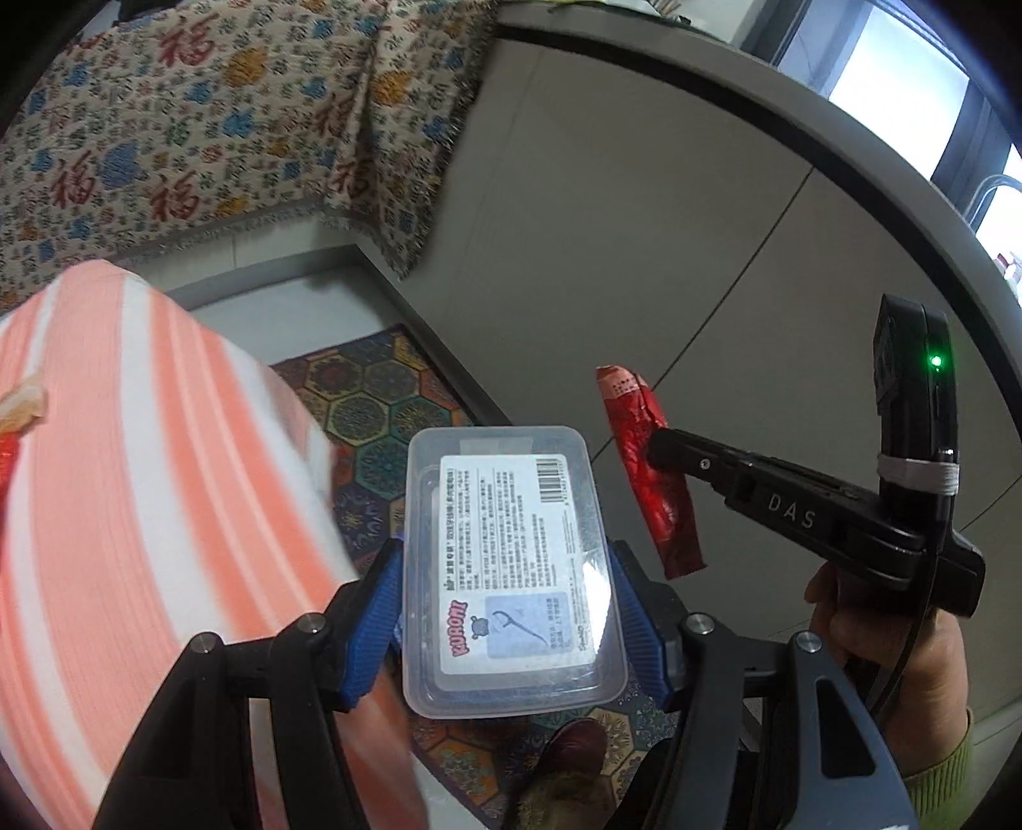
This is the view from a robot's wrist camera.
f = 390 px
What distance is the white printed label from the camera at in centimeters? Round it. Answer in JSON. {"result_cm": 10}
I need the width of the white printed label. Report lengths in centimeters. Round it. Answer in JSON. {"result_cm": 4}
